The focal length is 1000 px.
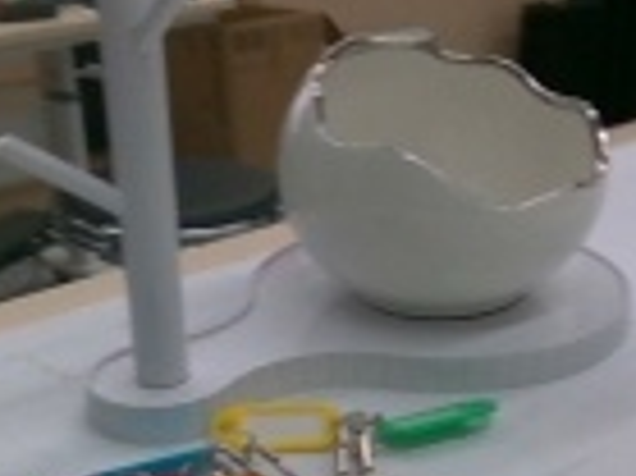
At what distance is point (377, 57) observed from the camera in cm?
44.8

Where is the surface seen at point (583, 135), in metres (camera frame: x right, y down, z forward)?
(0.112, -0.042, 0.435)

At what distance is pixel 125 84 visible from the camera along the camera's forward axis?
0.33 metres

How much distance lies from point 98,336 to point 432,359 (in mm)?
154

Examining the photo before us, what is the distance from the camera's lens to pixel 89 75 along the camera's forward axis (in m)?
1.97

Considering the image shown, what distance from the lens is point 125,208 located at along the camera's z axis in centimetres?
34.3

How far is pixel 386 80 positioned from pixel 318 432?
0.17 metres

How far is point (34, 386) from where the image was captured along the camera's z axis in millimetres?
396

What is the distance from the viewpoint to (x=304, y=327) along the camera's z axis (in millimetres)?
413

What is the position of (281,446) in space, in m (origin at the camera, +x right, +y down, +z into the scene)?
(-0.013, 0.073, 0.344)

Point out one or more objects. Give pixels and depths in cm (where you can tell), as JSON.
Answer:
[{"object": "white egg-shaped bowl", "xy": [446, 167]}, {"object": "thin branched post", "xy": [130, 80], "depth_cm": 32.6}]

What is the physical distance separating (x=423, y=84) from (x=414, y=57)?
0.044ft

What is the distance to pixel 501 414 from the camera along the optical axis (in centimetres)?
36.8

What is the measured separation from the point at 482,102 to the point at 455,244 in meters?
0.11

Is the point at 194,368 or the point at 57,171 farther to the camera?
the point at 194,368

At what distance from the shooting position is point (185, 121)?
8.496ft
